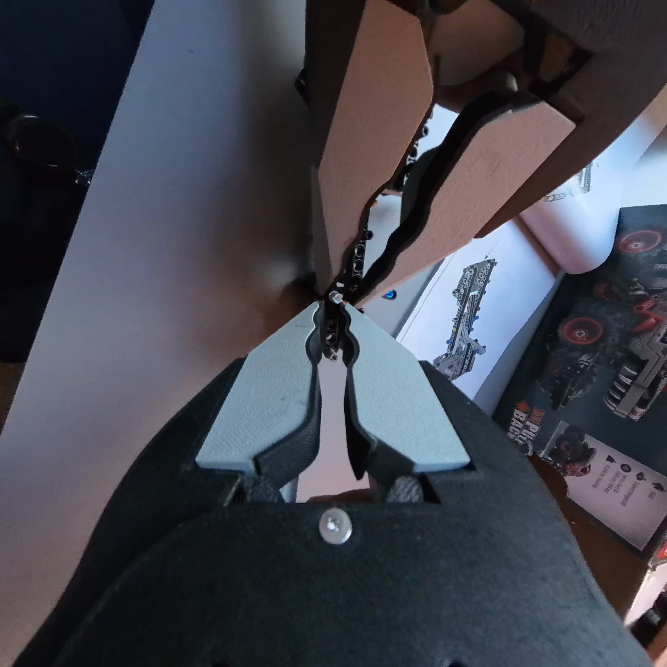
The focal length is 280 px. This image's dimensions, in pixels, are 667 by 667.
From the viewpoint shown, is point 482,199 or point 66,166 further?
point 66,166

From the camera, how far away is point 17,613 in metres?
0.194

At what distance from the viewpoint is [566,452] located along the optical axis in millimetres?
245

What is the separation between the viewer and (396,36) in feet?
0.227

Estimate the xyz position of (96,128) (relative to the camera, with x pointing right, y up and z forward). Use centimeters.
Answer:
(-16.7, 14.5, 19.7)

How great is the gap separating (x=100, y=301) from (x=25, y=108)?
0.122 metres

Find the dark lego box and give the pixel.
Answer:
[606,361]

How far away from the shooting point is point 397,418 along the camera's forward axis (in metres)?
0.075

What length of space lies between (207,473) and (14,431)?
188 millimetres

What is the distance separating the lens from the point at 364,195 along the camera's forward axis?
9.8cm

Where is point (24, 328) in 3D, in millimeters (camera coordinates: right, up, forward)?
(-291, 5, 264)

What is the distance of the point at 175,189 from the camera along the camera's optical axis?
0.156 m

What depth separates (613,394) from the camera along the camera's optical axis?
22.9cm

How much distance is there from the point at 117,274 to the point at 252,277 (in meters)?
0.073

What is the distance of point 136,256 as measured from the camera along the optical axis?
6.24 inches

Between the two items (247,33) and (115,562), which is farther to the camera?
(247,33)

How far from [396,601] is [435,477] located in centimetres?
2.5

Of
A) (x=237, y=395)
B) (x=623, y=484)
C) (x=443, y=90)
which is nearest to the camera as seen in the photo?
(x=237, y=395)
